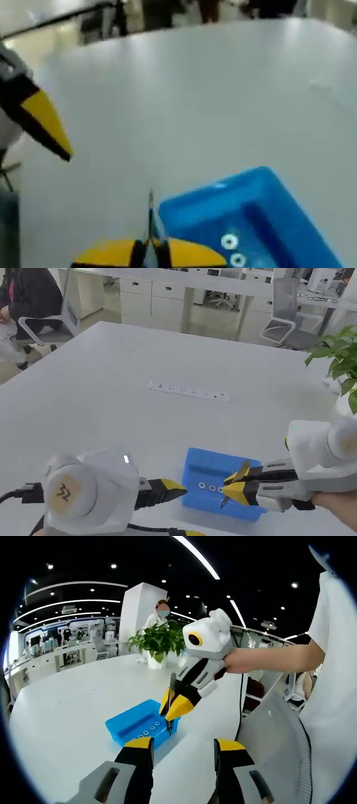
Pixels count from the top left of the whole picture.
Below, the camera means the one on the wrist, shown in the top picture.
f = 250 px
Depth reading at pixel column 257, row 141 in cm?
36.0 centimeters
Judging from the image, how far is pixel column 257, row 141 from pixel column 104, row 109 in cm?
26.0 centimeters
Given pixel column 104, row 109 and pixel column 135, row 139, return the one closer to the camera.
Pixel column 135, row 139
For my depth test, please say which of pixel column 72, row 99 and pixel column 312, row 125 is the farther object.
Pixel column 72, row 99
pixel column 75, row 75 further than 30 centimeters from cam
Yes
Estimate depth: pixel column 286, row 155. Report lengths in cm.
33.7 centimeters
